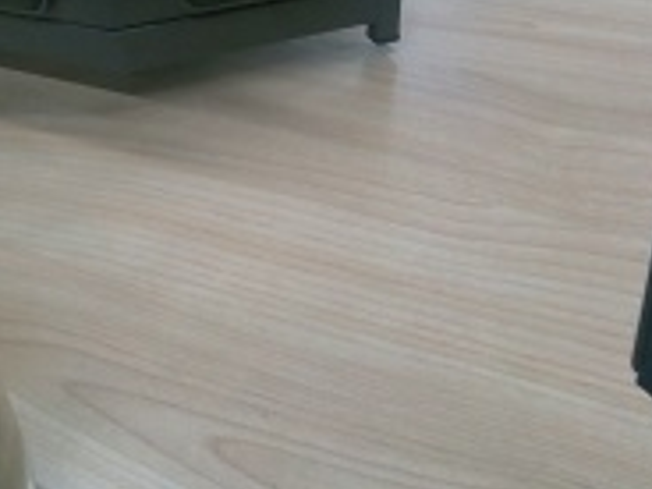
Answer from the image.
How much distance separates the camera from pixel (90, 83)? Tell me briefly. Approximately 39.1 centimetres.
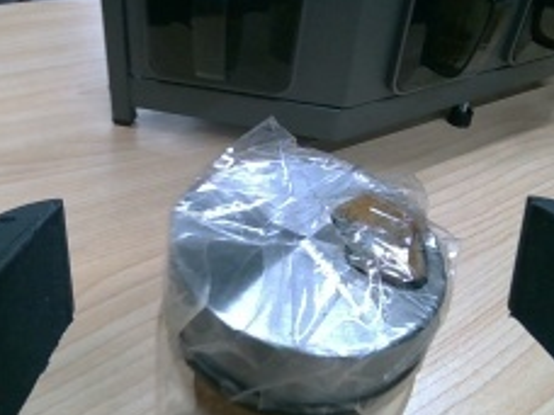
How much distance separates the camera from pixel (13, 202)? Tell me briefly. Approximately 21.4 centimetres.
